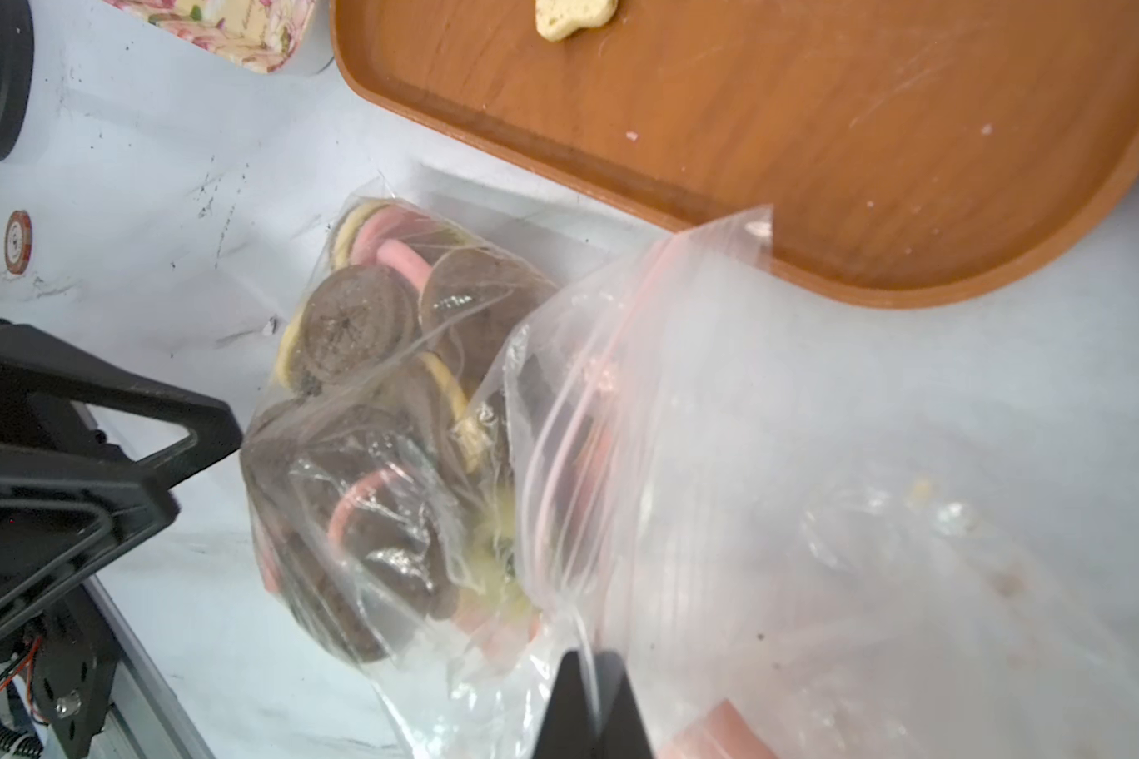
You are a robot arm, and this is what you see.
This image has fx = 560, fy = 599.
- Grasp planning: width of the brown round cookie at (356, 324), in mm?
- 35 millimetres
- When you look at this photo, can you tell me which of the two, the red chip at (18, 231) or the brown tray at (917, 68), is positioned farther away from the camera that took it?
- The red chip
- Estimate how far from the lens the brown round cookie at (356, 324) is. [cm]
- 14.0 centimetres
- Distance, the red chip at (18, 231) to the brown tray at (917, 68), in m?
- 0.517 metres
